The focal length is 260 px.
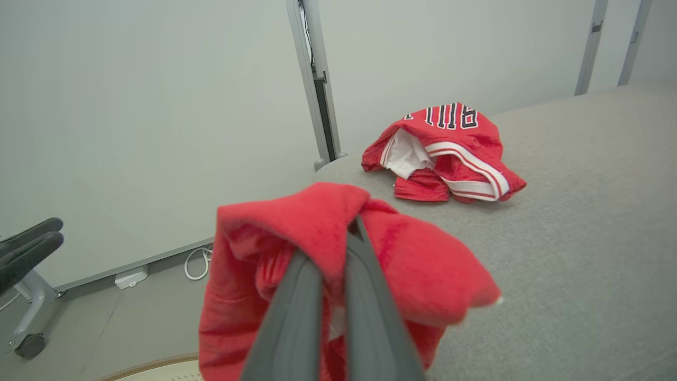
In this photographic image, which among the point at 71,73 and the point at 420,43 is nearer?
the point at 71,73

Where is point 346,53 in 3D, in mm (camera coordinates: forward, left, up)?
(705, -29, 375)

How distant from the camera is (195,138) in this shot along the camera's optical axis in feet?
2.29

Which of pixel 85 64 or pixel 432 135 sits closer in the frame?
pixel 432 135

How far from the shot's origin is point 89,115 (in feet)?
1.97

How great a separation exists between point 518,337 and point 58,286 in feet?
3.88

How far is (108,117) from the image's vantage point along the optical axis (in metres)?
0.61

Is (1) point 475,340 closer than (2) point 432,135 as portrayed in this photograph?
Yes

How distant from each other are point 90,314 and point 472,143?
43.52 inches

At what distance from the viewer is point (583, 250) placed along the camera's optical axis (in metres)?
0.25

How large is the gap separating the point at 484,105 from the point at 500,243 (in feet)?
2.69

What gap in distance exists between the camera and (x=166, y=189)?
734 millimetres

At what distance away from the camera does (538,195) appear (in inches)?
12.44

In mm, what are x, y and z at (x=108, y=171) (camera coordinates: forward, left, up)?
(668, 606, 48)

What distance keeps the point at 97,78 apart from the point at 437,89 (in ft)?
3.04

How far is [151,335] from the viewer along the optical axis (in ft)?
2.17

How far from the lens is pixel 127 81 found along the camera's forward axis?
0.59m

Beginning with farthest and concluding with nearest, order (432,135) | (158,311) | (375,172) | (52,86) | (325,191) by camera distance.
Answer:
1. (158,311)
2. (52,86)
3. (375,172)
4. (432,135)
5. (325,191)

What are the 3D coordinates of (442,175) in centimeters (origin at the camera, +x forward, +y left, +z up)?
(33.5, -13.9, 1.8)

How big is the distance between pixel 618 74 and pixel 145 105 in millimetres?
1570

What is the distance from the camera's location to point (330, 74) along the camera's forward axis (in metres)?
0.72

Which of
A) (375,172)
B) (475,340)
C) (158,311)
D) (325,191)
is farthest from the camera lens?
(158,311)

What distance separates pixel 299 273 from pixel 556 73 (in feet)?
4.26
